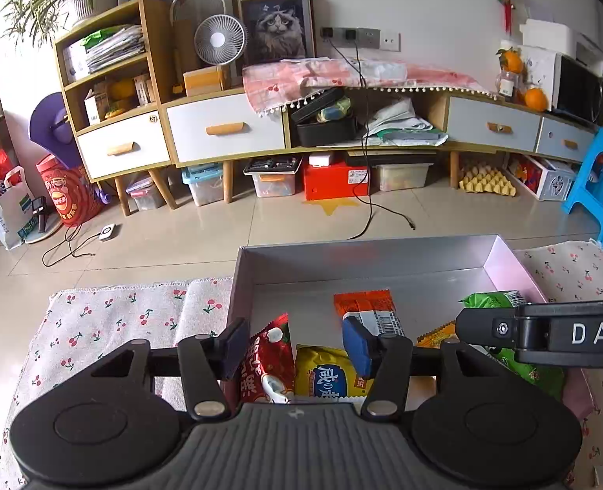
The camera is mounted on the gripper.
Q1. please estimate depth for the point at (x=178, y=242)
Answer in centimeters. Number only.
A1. 89.3

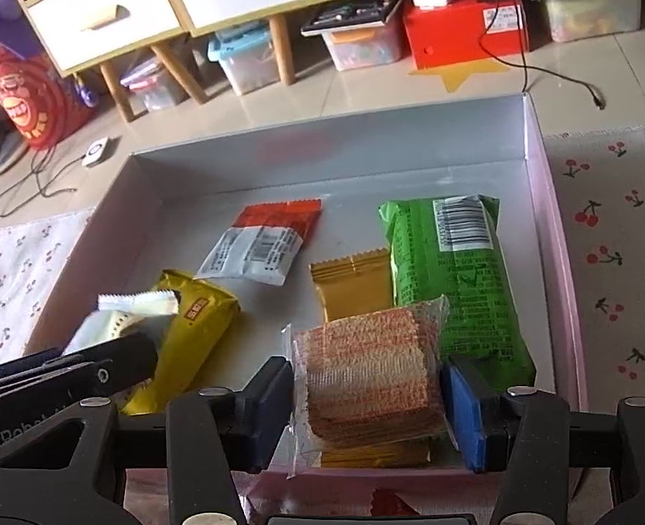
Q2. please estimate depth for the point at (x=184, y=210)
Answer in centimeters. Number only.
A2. 35.0

